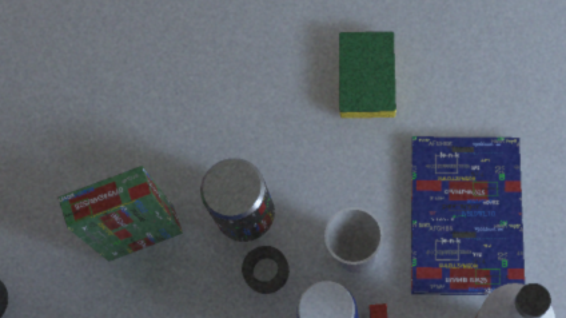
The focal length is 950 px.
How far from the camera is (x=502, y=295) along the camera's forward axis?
91.4cm

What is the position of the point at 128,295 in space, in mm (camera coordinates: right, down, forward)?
(-186, 166, 1173)

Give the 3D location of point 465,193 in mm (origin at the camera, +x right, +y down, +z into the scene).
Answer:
(224, 42, 1154)

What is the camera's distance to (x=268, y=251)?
1153mm

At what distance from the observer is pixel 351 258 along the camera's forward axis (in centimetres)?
115.5

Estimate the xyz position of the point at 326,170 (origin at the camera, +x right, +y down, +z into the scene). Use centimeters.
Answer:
(5.5, 1.4, 120.0)

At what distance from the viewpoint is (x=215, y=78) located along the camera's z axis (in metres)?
1.257

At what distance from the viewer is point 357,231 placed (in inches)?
45.09

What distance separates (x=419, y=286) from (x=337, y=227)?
0.405ft

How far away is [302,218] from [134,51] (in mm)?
324

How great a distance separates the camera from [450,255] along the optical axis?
1130mm

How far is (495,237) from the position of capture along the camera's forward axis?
113.2 cm

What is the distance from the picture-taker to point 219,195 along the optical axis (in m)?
1.087

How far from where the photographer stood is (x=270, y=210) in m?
1.145
